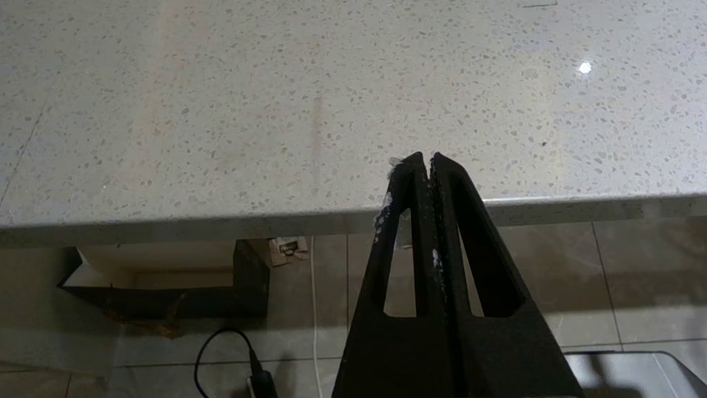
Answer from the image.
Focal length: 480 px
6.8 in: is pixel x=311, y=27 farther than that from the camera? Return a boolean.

True

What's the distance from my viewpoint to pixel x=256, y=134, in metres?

About 0.294 m

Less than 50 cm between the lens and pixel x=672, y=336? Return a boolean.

False

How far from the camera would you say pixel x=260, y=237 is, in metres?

About 0.296 m

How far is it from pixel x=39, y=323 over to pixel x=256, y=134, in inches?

About 31.3 in

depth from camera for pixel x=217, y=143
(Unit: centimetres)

About 29.3 cm

